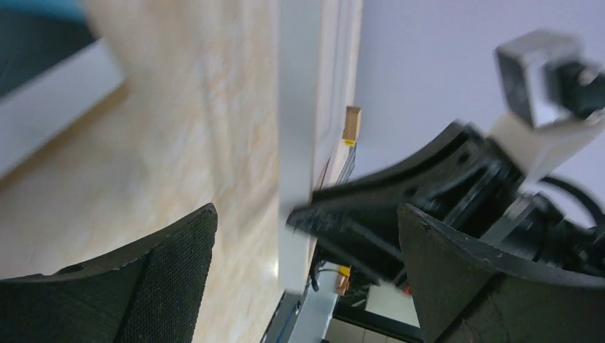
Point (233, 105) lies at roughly 23 cm from the camera.
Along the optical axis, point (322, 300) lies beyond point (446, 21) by 17 cm.
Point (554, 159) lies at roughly 15 cm from the camera.
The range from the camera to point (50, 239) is 12 cm.
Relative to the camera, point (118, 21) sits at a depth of 13 cm.
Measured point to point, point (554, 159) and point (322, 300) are 69 cm apart.
